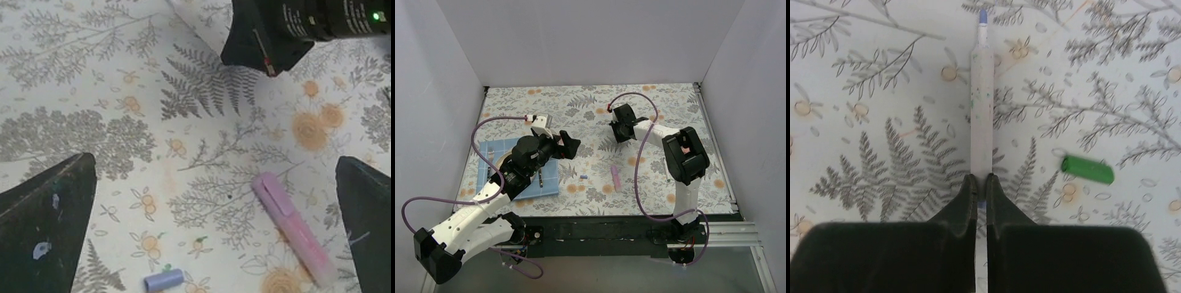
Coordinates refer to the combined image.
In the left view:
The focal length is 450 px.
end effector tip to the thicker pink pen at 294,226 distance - 0.290 m
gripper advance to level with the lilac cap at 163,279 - 0.044 m
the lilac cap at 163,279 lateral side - left
